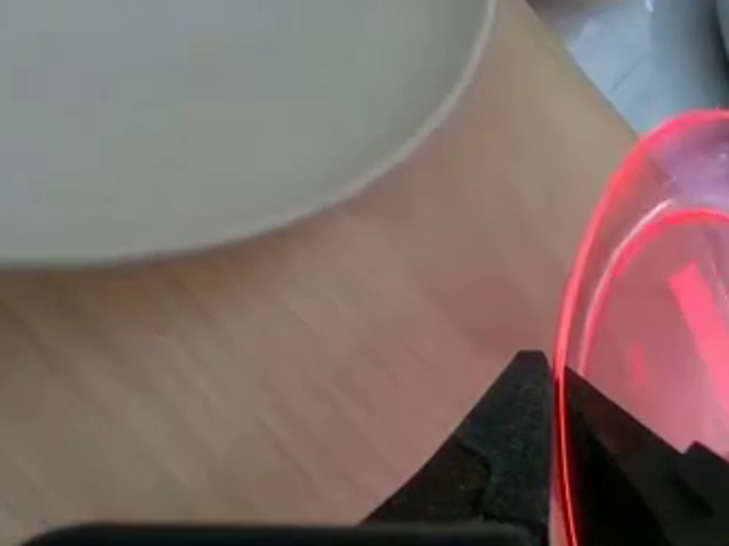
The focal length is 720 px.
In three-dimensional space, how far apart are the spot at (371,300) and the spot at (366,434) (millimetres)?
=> 29 mm.
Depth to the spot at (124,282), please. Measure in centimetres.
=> 13.9 cm.
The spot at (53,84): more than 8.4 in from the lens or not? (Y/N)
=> N.
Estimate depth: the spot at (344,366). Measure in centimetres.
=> 15.2 cm.
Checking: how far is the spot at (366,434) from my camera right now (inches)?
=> 5.8 in.
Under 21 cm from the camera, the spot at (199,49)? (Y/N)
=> Y.
